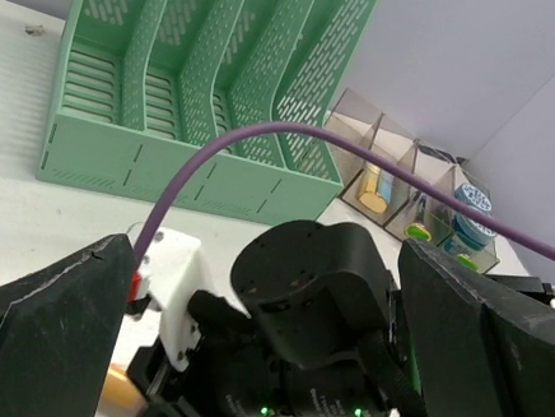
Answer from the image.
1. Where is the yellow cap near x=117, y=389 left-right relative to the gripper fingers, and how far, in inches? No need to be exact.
left by 5
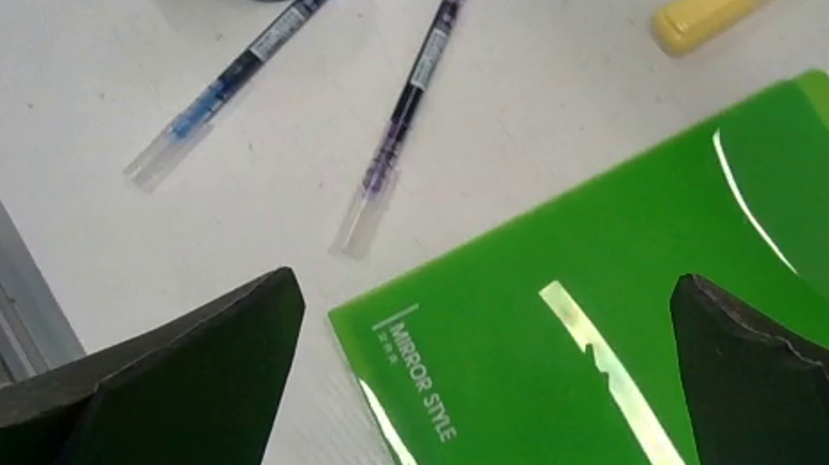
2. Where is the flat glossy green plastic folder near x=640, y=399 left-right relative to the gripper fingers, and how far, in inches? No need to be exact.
right by 2
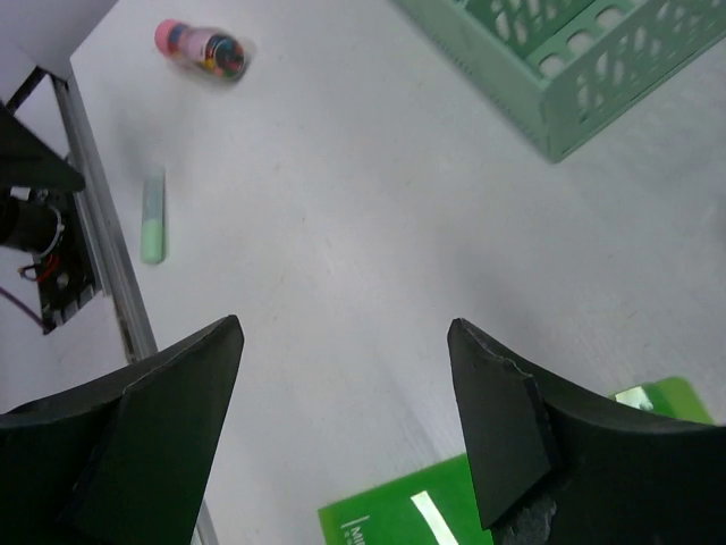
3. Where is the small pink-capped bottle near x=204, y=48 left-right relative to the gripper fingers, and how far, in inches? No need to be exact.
left by 6
